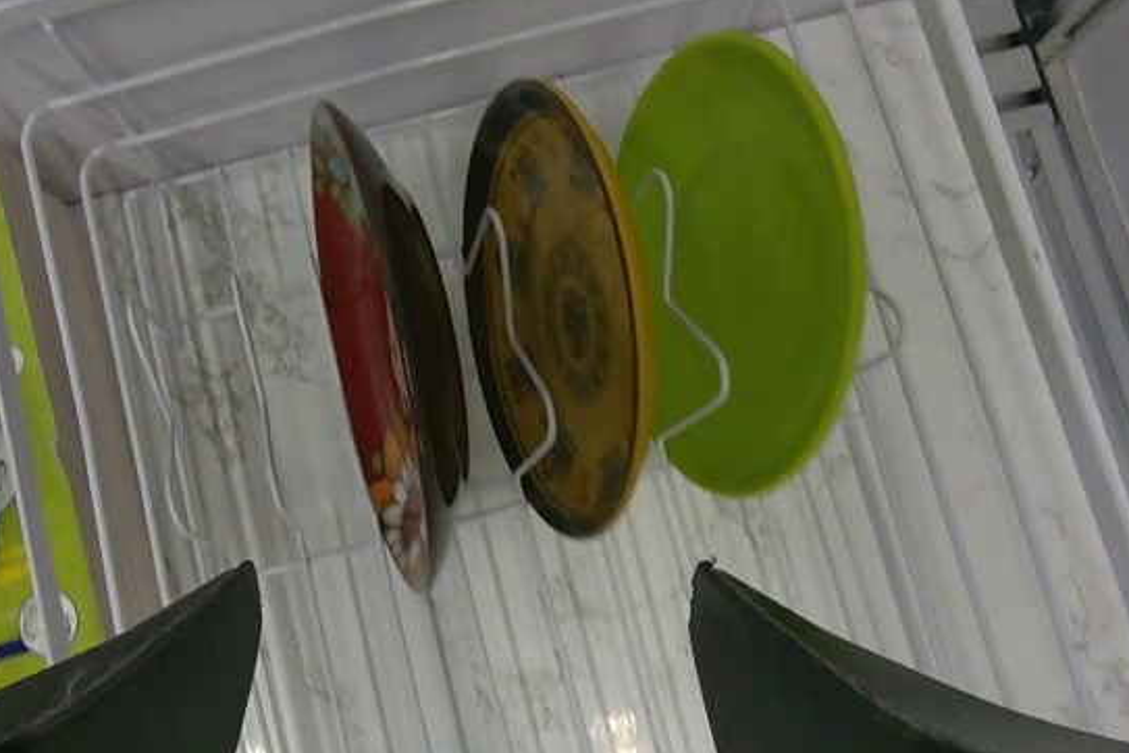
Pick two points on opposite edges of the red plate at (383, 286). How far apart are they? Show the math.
Real span: about 12.4 cm
Edge pixels: (345, 117), (440, 560)
Apparent span = sqrt((440 - 345)^2 + (560 - 117)^2) = 453 px
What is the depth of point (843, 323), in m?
0.216
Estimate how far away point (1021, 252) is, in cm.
35.2
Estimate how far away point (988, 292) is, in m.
0.351
